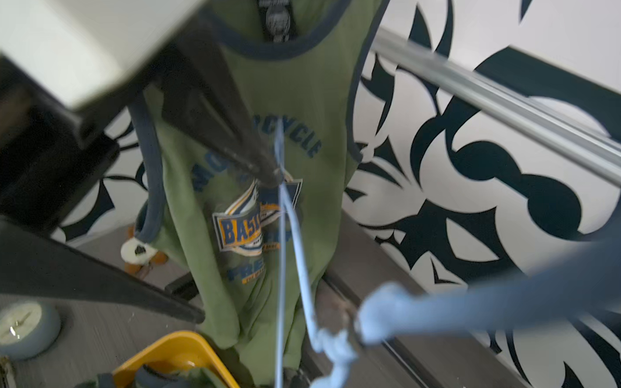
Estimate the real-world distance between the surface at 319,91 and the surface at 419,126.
26.8 centimeters.
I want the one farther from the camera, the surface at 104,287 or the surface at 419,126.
The surface at 419,126.
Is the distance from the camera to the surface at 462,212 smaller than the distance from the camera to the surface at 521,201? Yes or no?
No.
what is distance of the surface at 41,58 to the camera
5.3 centimeters.
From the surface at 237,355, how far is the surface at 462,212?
48.4 centimeters.
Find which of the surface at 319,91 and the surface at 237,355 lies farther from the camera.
The surface at 237,355.
